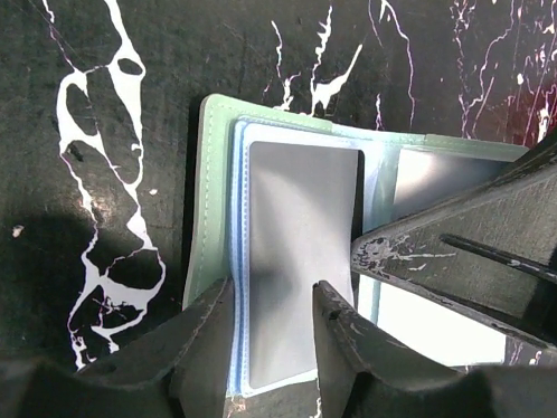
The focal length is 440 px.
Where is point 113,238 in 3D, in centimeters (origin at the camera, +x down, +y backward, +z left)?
(0.9, -13.1, 5.0)

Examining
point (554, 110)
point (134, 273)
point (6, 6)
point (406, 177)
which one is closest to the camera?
point (6, 6)

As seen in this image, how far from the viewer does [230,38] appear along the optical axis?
151mm

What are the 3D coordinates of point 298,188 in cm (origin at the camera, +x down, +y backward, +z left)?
(-0.7, -16.0, -0.7)

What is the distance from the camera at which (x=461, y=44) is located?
22.4 centimetres

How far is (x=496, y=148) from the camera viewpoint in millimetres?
196

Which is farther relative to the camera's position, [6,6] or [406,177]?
[406,177]

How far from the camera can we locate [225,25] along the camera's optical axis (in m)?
0.149

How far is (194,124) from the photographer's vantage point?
14.5cm

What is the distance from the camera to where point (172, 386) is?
77mm

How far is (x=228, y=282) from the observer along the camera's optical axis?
0.144 meters

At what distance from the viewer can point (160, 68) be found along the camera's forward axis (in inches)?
5.41

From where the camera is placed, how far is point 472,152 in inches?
7.66

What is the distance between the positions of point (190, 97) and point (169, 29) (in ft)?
0.070

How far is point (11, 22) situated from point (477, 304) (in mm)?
172

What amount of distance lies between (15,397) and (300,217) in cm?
12.9

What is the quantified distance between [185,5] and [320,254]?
0.098m

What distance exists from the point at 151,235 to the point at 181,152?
0.093ft

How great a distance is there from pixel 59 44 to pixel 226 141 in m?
0.055

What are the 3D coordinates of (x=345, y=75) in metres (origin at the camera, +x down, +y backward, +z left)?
(-0.054, -0.181, -0.027)

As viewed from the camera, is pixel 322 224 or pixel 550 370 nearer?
pixel 550 370

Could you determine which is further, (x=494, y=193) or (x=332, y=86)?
(x=332, y=86)

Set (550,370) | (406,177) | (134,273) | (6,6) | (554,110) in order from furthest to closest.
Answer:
1. (554,110)
2. (406,177)
3. (134,273)
4. (6,6)
5. (550,370)
